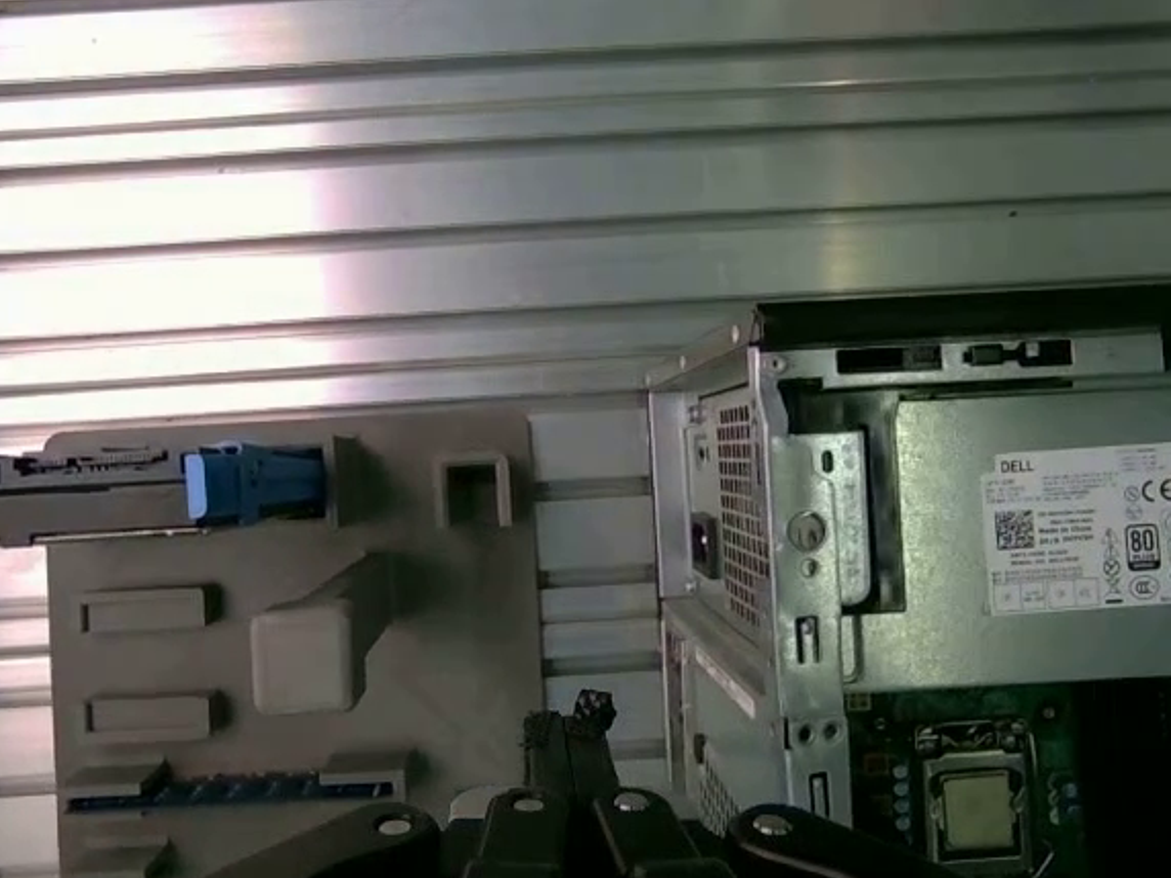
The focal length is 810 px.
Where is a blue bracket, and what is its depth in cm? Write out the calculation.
Position in the image: (244, 484)
Endpoints: (254, 447), (254, 522)
Size in the image = 522 - 447 = 75 px
Physical size ≈ 2.3 cm
Depth = focal length × physical size / size in the image = 810 × 2.3 / 75 = 24.8 cm
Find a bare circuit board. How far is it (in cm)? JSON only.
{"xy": [963, 774], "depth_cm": 34.2}
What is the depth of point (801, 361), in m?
0.202
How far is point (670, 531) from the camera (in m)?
0.354
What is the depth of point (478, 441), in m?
0.363
